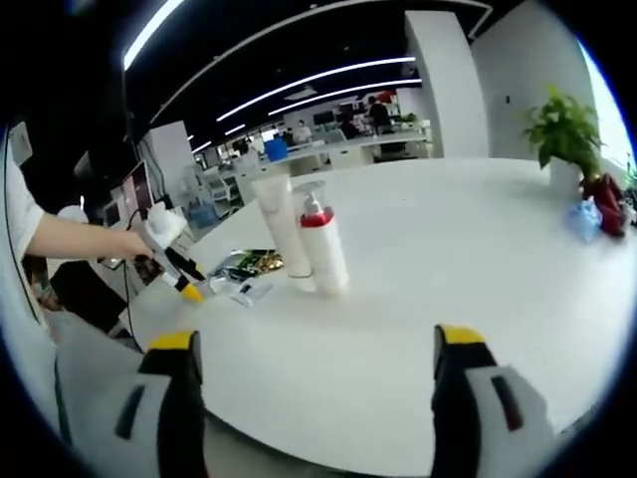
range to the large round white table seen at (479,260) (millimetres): 266
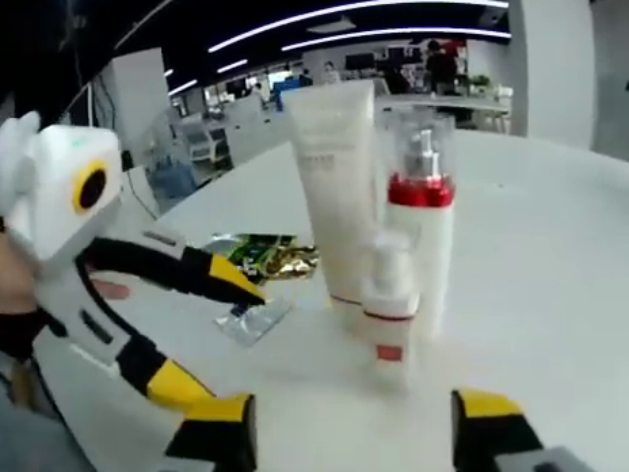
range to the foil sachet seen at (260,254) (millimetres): 357
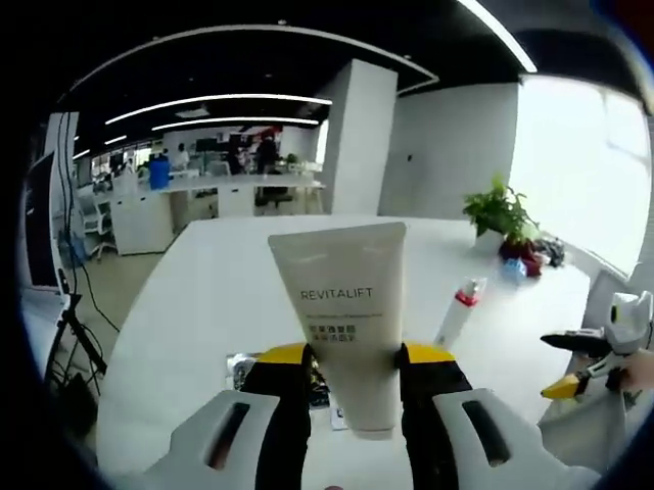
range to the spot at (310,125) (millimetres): 5020
